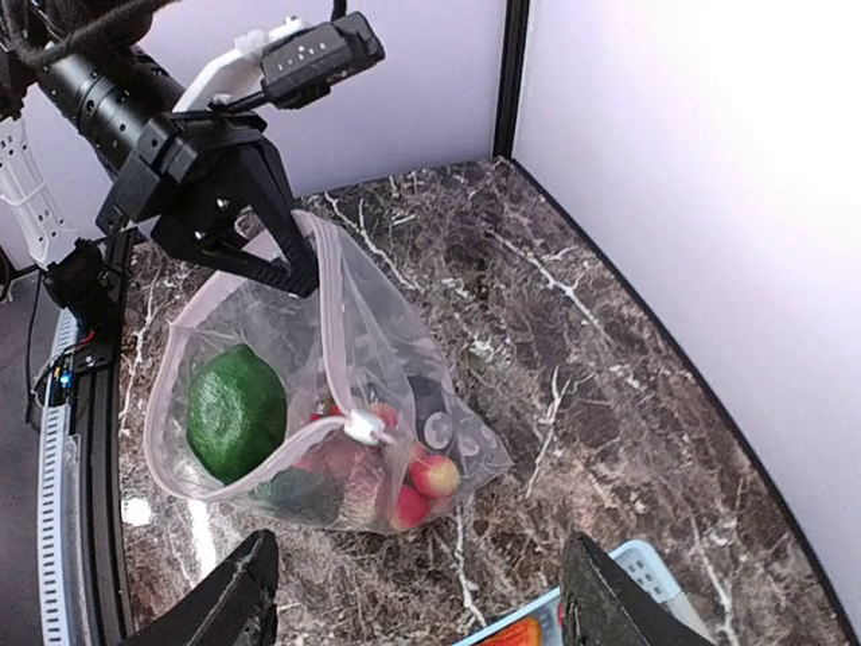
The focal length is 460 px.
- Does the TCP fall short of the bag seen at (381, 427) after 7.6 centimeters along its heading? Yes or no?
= Yes.
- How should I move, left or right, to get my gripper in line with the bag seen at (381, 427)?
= left
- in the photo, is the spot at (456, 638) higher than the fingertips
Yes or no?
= No.
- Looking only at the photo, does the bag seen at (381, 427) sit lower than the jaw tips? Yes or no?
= No.
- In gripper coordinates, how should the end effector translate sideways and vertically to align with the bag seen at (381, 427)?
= Left 1.7 centimeters and down 3.9 centimeters.
